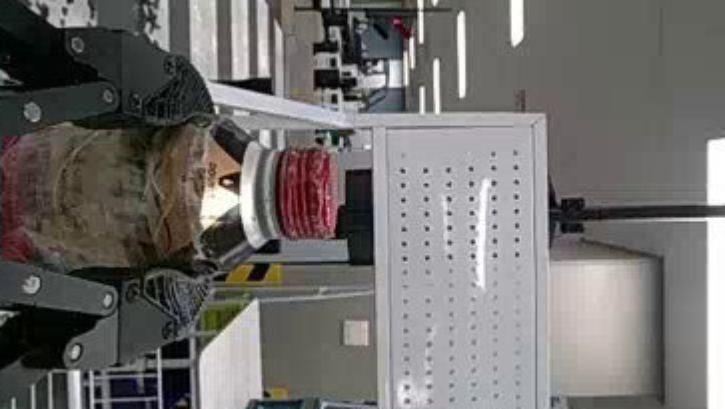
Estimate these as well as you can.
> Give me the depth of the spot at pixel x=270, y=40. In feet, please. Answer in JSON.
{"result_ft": 18.6}
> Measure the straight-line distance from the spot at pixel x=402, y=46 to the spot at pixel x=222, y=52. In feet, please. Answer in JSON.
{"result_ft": 17.8}
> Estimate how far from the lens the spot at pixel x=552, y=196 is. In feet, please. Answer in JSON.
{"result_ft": 4.7}
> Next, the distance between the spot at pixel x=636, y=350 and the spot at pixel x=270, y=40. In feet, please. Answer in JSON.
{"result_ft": 17.2}
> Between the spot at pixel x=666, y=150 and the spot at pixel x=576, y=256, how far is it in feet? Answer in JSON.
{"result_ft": 2.2}
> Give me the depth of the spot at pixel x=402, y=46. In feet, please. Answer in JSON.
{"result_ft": 27.8}
